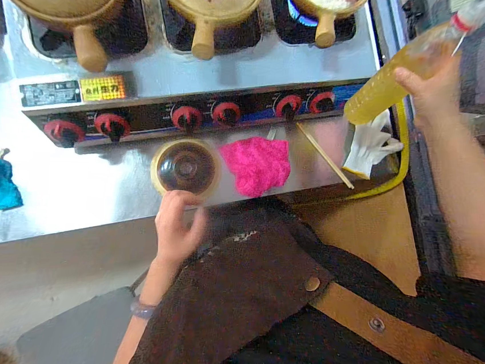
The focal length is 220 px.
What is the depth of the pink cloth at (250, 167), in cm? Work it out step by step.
Edges: (220, 154), (288, 154)
Actual span: about 16.9 cm
Apparent span = 288 - 220 = 68 px
Distance from the camera = focal length * actual span / apparent span = 220 * 16.9 / 68 = 54.7 cm
